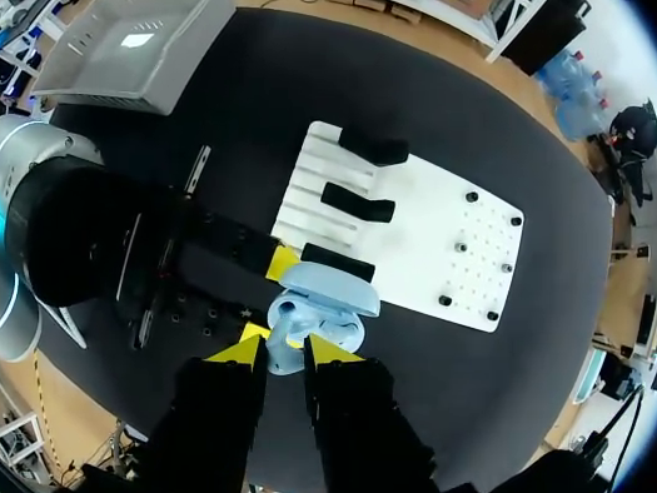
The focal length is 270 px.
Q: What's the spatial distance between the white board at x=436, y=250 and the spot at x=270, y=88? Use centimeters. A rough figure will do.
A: Straight line: 26 cm.
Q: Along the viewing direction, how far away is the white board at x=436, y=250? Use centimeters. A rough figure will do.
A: The camera is 27 cm from the white board at x=436, y=250.
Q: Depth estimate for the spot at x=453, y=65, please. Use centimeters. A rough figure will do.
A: Its depth is about 29 cm.
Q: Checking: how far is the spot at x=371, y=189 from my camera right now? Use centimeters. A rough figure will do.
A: Somewhere near 27 cm.
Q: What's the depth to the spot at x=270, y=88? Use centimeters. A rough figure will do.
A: 27 cm.
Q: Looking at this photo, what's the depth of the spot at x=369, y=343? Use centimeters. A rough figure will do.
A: The depth is 27 cm.
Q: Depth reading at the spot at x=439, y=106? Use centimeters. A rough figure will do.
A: 28 cm from the camera.
